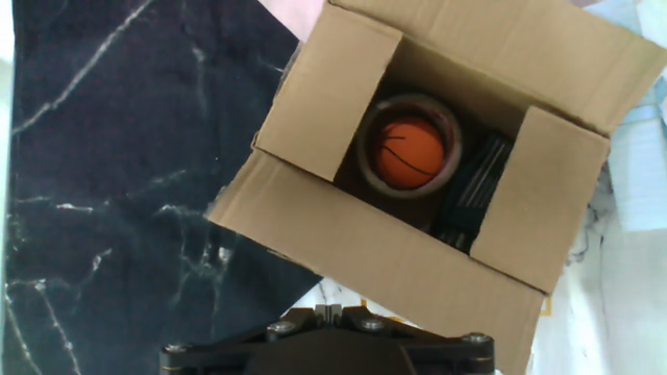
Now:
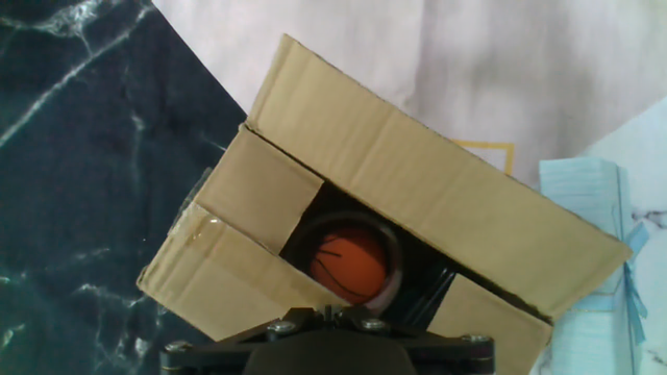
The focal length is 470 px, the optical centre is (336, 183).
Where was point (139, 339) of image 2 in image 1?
[221, 247]
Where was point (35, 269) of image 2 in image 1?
[117, 196]
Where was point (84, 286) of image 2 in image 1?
[165, 207]
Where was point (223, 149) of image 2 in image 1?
[280, 70]
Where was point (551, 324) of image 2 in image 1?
[610, 139]
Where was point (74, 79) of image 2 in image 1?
[136, 20]
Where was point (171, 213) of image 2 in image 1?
[238, 132]
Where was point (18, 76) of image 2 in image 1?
[82, 23]
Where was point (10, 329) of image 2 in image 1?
[98, 255]
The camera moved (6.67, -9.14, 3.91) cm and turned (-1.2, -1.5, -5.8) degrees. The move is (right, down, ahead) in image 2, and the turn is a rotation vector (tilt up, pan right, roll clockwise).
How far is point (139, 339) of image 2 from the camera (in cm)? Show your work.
Same point in image 1: (221, 247)
Lens distortion: small
Corrected for the turn = (221, 247) rotated by (1.2, 1.5, 5.8) degrees = (229, 225)
Disparity in y = 225 - 339 = -114 px
Pixels from centre = 225 - 183 = 42 px
Depth = (focal length · move down - pixels from centre · move ahead) / disparity = (470 · (-9.14) - 42 · 3.91) / (-114) = (-4295.8 - 164.22) / (-114) = -4460.02 / (-114) = 39.1 cm
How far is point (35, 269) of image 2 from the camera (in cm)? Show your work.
Same point in image 1: (117, 196)
Lens distortion: small
Corrected for the turn = (117, 196) rotated by (1.2, 1.5, 5.8) degrees = (132, 165)
Disparity in y = 165 - 269 = -104 px
Pixels from centre = 165 - 183 = -18 px
Depth = (focal length · move down - pixels from centre · move ahead) / disparity = (470 · (-9.14) - (-18) · 3.91) / (-104) = (-4295.8 - (-70.38)) / (-104) = -4225.42 / (-104) = 40.6 cm
